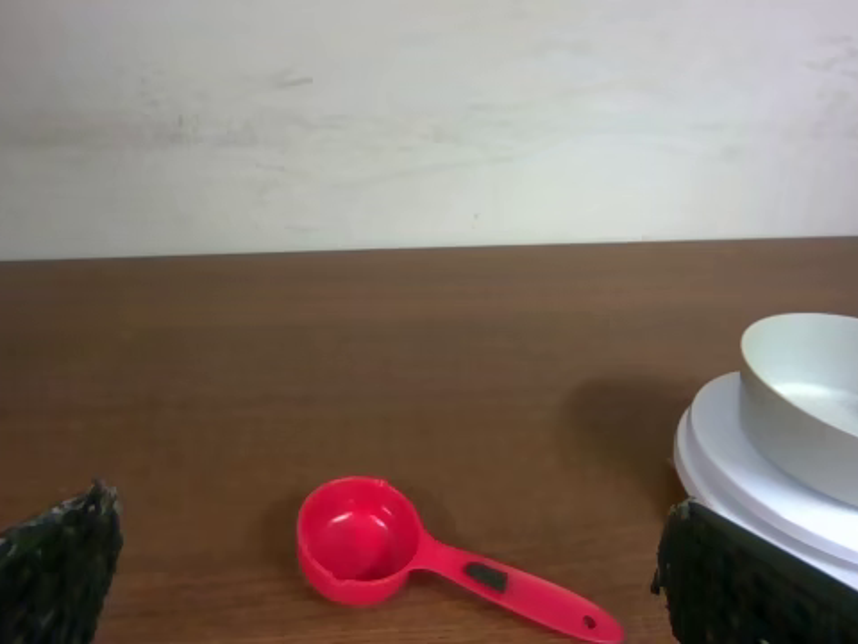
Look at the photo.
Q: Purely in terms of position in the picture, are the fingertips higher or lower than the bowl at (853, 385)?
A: Lower
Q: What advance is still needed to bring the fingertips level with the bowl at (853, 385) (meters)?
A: Approximately 0.213 meters
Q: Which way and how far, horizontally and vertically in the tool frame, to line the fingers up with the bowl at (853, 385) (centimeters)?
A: Right: 26.4 centimeters / down: 10.7 centimeters
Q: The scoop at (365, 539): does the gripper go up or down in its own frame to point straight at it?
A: Down
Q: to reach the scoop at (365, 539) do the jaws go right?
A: Nope
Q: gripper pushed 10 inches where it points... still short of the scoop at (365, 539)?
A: Nope
